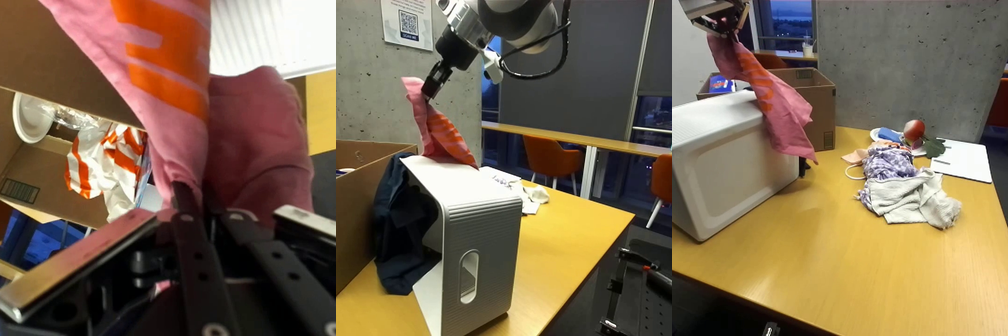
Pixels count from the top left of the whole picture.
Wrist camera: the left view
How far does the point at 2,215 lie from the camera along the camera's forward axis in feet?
7.35

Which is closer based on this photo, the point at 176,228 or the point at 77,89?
the point at 176,228

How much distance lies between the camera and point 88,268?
9.8 cm

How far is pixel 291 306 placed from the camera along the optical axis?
82 mm

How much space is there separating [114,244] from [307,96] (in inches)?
23.55

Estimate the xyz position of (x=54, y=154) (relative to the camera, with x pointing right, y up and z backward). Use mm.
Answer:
(-253, 31, -741)

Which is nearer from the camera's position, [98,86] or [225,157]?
[225,157]

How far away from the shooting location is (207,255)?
0.328ft

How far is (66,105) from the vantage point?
1.262 ft

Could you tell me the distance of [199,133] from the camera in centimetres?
15.9

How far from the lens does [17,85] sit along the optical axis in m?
0.38

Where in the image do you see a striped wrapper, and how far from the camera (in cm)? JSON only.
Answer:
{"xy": [116, 154], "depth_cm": 60.7}

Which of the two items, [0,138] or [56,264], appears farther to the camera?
[0,138]

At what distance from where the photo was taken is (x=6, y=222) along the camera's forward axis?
2.27 metres

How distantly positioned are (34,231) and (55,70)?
11.044ft

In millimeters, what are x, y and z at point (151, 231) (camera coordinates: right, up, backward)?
(-6, -23, -124)

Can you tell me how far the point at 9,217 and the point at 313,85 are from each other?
2.23m
